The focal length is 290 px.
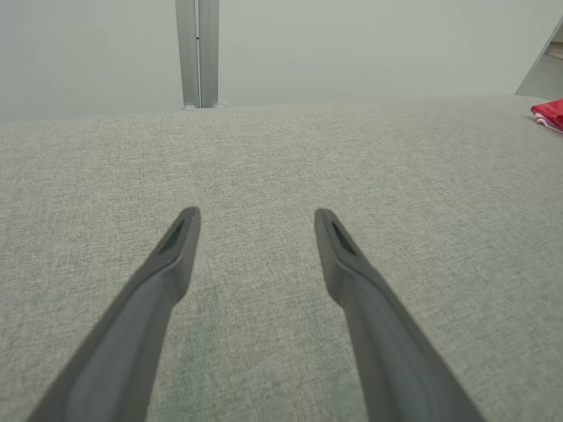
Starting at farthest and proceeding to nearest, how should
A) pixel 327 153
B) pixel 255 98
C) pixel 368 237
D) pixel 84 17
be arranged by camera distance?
pixel 255 98
pixel 84 17
pixel 327 153
pixel 368 237

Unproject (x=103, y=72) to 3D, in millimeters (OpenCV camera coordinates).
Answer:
(-318, -248, 467)

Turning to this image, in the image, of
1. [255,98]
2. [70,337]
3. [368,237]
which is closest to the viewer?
[70,337]

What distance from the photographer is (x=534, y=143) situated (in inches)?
12.44

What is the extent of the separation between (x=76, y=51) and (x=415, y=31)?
0.697 m

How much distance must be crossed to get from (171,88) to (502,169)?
0.527m

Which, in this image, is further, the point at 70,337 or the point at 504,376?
the point at 504,376

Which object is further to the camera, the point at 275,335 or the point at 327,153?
the point at 327,153

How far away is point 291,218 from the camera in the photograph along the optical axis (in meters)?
0.172

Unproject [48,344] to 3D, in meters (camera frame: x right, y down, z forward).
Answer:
(-0.090, 0.052, 0.101)

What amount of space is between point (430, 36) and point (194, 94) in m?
0.559

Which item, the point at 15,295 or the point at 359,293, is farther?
the point at 15,295

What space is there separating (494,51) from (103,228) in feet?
3.330

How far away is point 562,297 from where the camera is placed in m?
0.164

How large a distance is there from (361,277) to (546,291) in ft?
0.491

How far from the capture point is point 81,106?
0.486m

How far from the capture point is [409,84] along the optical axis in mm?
750

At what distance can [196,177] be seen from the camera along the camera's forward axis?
0.616 ft

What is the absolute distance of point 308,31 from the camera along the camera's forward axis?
566mm

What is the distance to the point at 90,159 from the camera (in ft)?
0.618

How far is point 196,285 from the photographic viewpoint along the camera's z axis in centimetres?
13.0

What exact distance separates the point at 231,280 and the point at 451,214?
15.0 cm

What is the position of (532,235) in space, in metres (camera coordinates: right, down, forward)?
(0.158, 0.016, 0.195)
